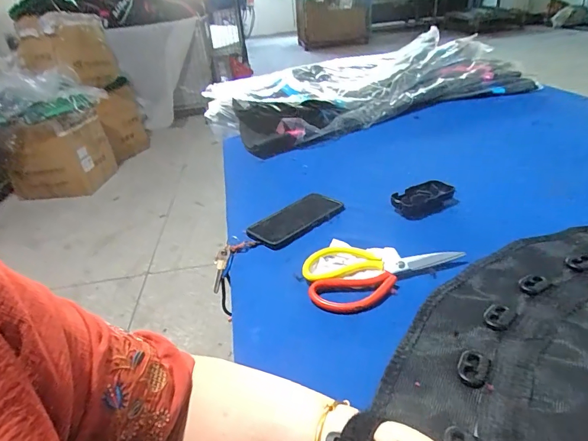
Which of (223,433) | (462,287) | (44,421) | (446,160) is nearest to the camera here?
(44,421)

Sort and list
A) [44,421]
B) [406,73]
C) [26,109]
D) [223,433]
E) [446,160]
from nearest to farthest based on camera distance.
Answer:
[44,421] → [223,433] → [446,160] → [406,73] → [26,109]

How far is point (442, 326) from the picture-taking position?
444 mm

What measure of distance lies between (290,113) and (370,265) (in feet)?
1.97

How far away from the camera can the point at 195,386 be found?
13.20 inches

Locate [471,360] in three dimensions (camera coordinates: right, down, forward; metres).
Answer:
(0.176, 0.139, 0.398)

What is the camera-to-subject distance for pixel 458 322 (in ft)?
1.46

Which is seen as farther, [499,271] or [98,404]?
[499,271]

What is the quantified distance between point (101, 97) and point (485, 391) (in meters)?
2.78

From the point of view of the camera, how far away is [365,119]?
3.485 ft

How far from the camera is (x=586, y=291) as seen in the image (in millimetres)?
471

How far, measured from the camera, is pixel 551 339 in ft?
1.35

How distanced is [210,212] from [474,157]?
5.161 ft

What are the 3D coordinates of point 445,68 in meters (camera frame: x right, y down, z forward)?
(0.496, -0.498, 1.317)

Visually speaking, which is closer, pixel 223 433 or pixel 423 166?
pixel 223 433

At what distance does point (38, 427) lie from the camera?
22.3cm

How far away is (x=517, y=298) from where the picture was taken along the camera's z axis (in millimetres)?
470

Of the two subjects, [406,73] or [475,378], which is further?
[406,73]

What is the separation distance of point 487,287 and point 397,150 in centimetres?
62.9

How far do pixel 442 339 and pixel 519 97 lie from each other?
102.3 centimetres

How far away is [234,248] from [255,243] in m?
0.03

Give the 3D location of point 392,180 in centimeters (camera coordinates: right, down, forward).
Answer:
(25.8, -10.4, 104.9)

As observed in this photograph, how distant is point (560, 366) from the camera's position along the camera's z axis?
1.261 ft
